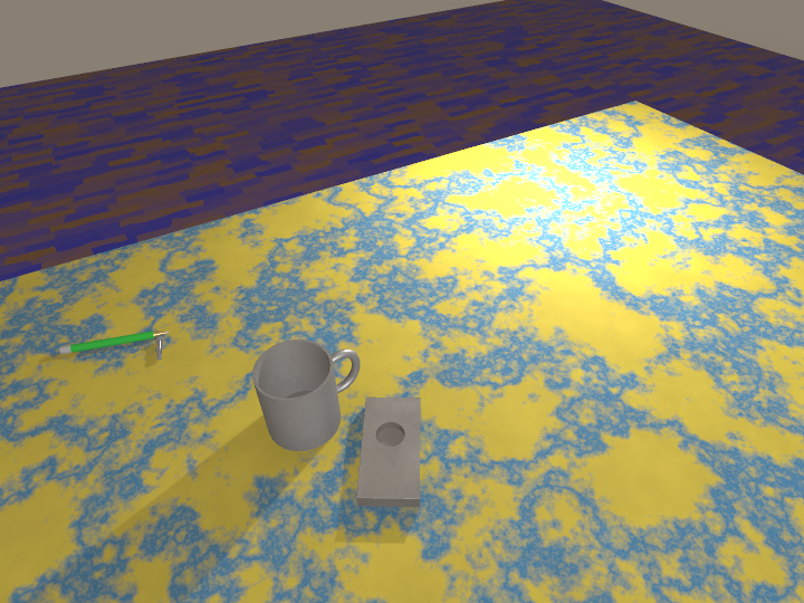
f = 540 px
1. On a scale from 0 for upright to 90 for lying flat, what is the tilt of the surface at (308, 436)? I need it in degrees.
0 degrees
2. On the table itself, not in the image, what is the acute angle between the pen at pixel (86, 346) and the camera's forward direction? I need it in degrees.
77 degrees
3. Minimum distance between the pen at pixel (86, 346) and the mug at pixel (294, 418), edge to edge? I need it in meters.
0.199 m
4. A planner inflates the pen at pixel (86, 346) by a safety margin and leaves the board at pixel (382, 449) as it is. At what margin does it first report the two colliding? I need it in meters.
0.293 m
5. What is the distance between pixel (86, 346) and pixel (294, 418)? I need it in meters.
0.338 m
